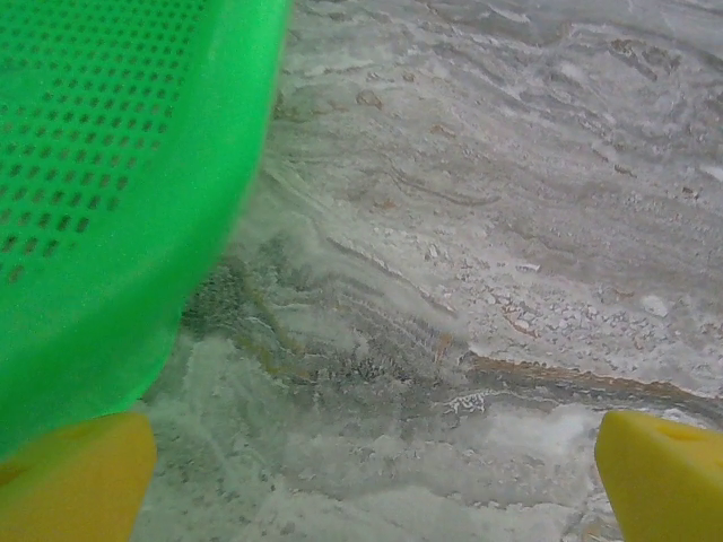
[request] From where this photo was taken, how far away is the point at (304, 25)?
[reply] 269 mm
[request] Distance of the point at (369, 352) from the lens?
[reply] 154 mm
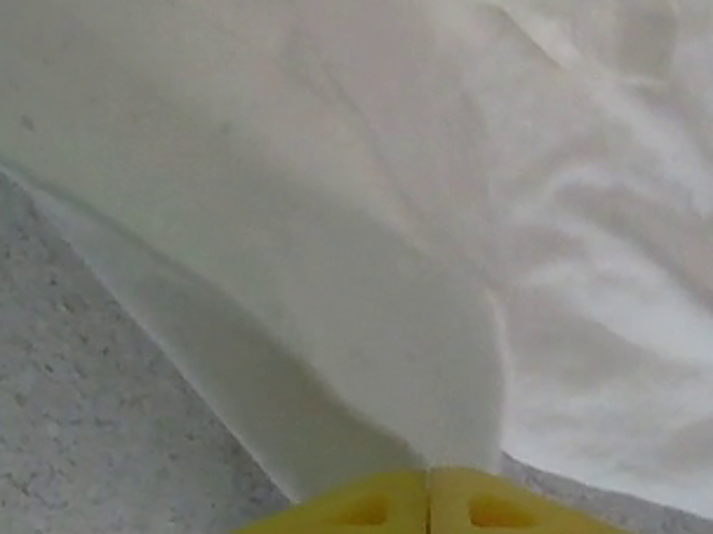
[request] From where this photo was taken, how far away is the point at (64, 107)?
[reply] 187 mm
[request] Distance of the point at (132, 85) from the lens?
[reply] 195 mm
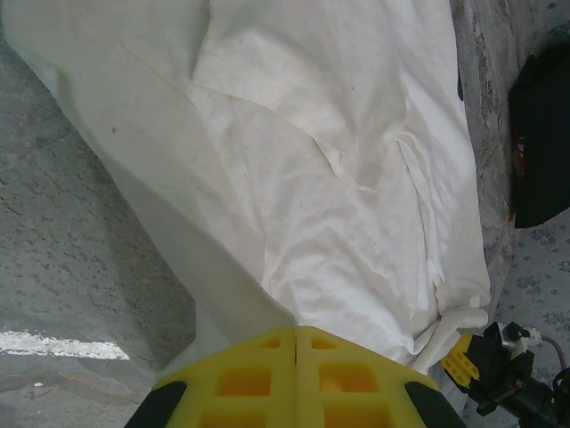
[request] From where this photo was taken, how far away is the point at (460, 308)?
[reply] 499 mm
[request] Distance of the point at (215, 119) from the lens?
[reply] 189 mm
